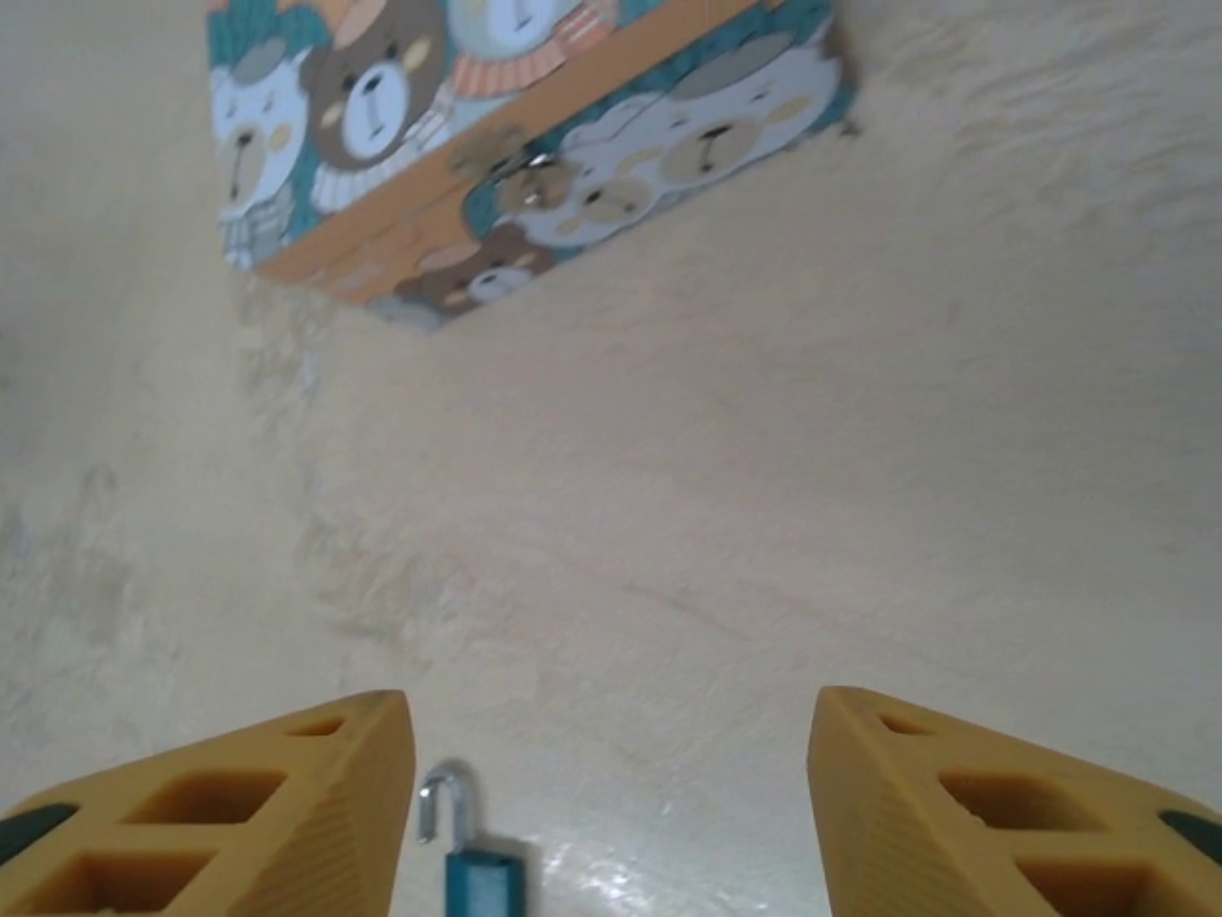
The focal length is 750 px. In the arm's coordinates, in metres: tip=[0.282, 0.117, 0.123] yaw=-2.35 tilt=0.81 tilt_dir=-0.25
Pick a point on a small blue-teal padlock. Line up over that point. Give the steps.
Small blue-teal padlock: pixel (485, 883)
Going straight down, the gripper lands at: (824, 677)
Error right in the picture ≈ -0.101 m
Error up in the picture ≈ -0.060 m
Picture right, in the arm's axes = (cos(yaw), sin(yaw)) = (cos(-2.35), sin(-2.35)) = (-0.703, -0.711)
Picture up, in the arm's axes = (-sin(yaw), cos(yaw)) = (0.711, -0.703)
Move = error right × picture right + error up × picture up = -0.101 × (-0.703, -0.711) + (-0.060) × (0.711, -0.703) = (0.028, 0.114) m
New position = tip + move = (0.282, 0.117) + (0.028, 0.114) = (0.310, 0.231) m
Distance to move = √(0.028² + 0.114²) = 0.117 m
Lined up already (within 0.02 m)? 0.117 ≥ 0.02, so no
